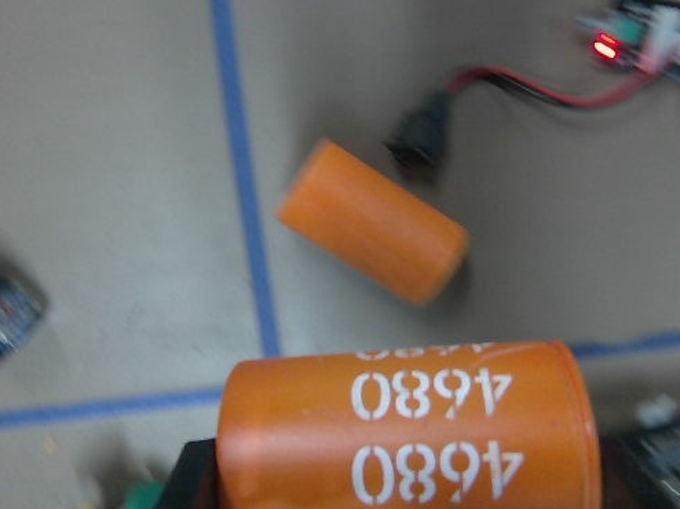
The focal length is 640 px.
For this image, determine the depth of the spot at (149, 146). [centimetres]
31.7 cm
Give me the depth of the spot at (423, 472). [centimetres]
13.5 cm
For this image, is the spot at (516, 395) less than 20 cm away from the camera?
Yes
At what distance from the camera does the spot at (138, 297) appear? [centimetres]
33.8 cm
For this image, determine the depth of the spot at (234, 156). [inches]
12.6 in
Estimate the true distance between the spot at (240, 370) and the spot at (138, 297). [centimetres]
20.0 cm
